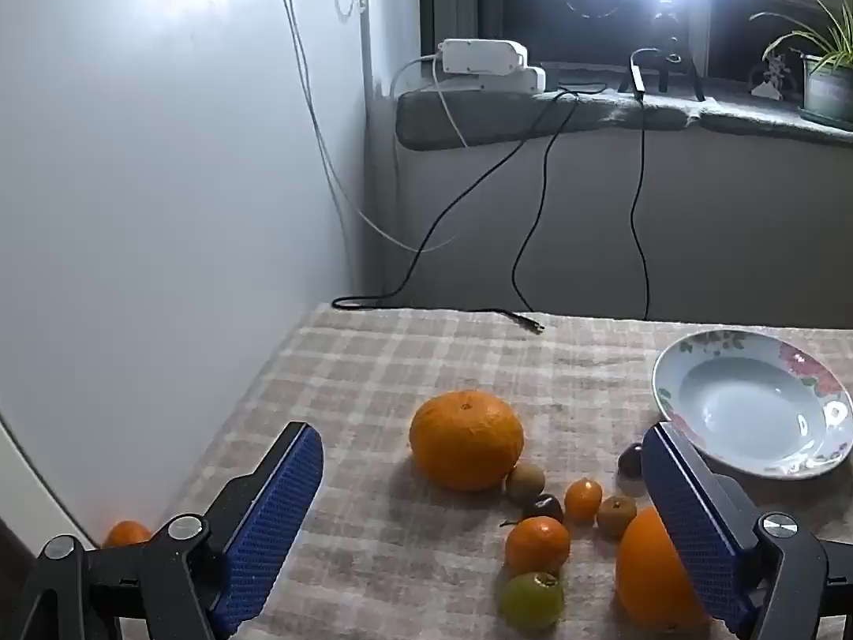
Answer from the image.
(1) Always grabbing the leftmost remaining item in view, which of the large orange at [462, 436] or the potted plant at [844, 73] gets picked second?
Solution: The potted plant.
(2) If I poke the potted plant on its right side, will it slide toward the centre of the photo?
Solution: Yes.
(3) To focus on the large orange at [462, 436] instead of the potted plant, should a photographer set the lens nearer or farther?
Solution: Nearer.
